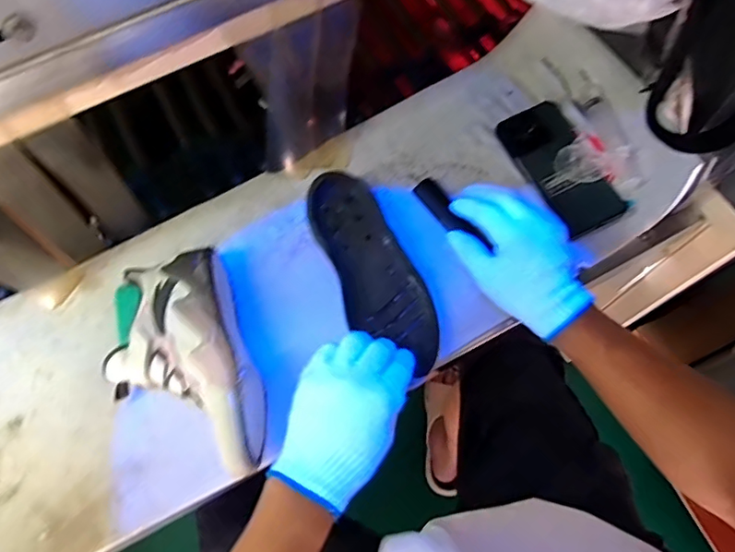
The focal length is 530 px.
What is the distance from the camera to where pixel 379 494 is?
3.715ft

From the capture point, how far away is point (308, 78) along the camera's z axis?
0.536m

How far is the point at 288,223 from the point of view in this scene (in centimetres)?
61.8

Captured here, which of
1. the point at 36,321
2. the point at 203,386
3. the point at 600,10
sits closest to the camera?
the point at 600,10

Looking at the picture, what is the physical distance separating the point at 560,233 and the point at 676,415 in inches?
7.71

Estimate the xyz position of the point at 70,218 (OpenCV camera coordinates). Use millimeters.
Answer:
(-312, -61, 564)

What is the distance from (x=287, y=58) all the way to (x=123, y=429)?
40.3 cm

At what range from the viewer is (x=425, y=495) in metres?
1.160

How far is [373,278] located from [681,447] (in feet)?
1.073

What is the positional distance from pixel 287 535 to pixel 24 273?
376 millimetres

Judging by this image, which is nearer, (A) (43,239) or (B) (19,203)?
(B) (19,203)

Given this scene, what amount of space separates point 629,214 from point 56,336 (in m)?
0.646

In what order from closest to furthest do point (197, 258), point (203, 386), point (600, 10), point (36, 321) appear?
point (600, 10), point (203, 386), point (197, 258), point (36, 321)

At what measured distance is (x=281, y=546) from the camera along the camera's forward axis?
1.376ft

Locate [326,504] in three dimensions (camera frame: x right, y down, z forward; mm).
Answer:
(-33, 183, 424)

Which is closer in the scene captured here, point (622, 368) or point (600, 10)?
point (600, 10)

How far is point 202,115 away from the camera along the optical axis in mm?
724

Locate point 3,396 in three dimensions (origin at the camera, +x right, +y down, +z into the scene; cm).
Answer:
(-38.3, 12.7, 56.4)

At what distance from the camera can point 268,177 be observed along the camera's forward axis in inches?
25.25

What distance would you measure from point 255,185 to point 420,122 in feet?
0.699

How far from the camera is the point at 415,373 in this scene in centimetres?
50.9

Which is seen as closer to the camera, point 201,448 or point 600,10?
point 600,10

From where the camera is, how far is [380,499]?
1127 millimetres
